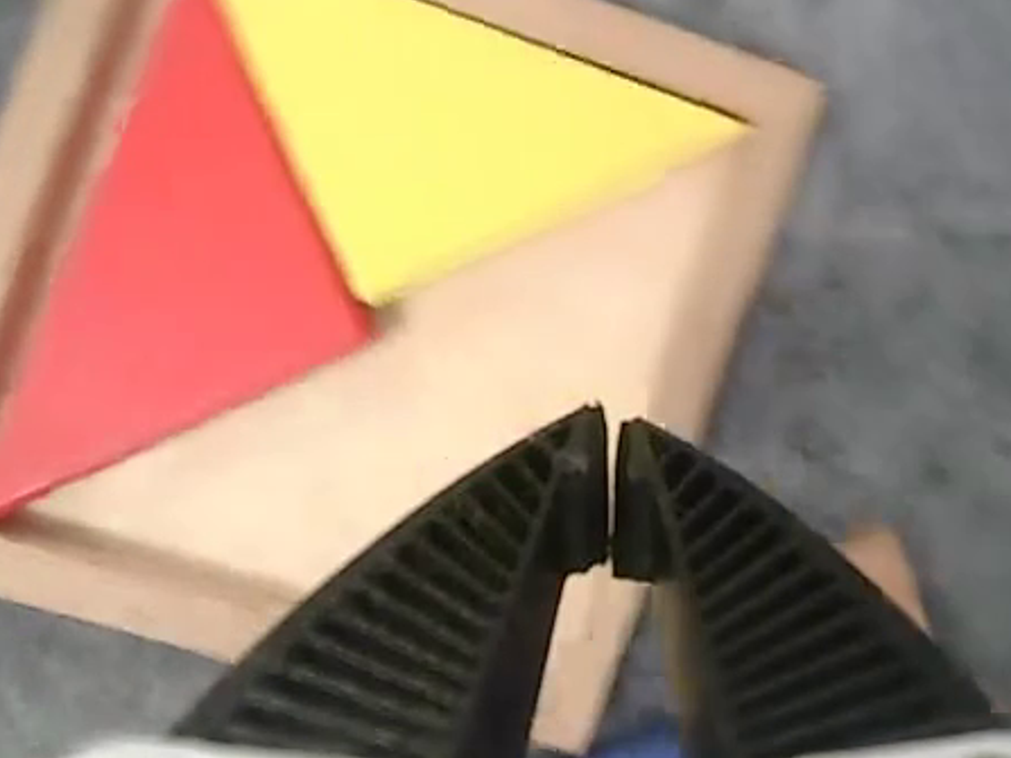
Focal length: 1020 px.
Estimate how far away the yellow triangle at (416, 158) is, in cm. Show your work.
Real span ≈ 4.8 cm
Edges: (364, 297), (469, 19)
Apparent span = sqrt((469 - 364)^2 + (297 - 19)^2) = 297 px
Distance = focal length * real span / apparent span = 1020 * 4.8 / 297 = 16.5 cm
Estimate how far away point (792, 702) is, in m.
0.08
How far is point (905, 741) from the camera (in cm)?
7.9
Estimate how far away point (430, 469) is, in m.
0.17
